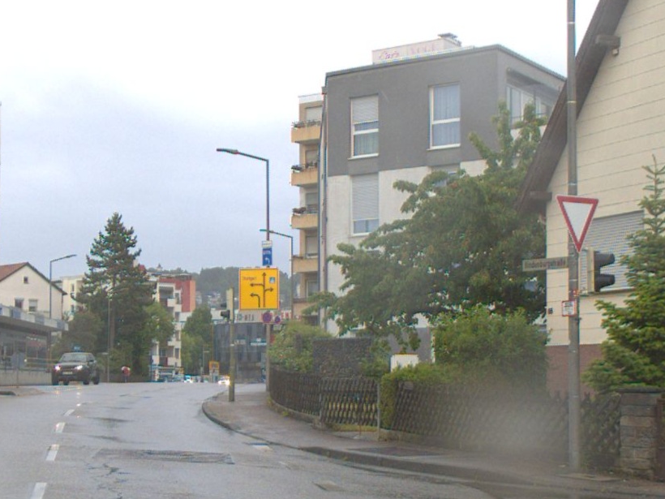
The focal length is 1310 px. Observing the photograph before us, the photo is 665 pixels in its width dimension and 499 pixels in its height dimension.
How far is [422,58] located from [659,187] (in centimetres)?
3186

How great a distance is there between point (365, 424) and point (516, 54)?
2690 cm

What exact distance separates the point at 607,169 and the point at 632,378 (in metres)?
6.59

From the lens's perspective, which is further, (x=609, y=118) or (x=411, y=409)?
(x=609, y=118)

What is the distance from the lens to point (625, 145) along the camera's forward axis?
23.6 metres

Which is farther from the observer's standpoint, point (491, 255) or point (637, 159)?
point (491, 255)

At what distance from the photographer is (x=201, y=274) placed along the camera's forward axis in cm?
4861

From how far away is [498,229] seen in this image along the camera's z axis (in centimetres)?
2751

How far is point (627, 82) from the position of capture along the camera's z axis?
23.7 m

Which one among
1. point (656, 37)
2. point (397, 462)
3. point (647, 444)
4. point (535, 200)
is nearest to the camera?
point (647, 444)

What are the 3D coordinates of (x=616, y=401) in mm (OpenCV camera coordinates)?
(3750, 1927, 17719)

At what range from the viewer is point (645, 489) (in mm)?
15448

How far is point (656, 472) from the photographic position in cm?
1709

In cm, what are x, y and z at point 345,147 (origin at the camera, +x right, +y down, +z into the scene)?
(46, -379, 5174)

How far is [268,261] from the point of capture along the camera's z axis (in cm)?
4882

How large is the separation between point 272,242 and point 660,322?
102ft

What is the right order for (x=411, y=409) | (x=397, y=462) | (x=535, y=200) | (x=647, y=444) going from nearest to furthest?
(x=647, y=444) < (x=397, y=462) < (x=411, y=409) < (x=535, y=200)

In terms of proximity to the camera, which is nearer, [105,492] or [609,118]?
[105,492]

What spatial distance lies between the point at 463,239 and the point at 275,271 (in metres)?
19.3

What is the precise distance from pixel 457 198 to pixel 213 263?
22.3 meters

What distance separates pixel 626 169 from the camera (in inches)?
929

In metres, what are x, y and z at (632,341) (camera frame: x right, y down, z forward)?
(4.16, 1.25, 18.72)

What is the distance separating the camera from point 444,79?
49.6 meters
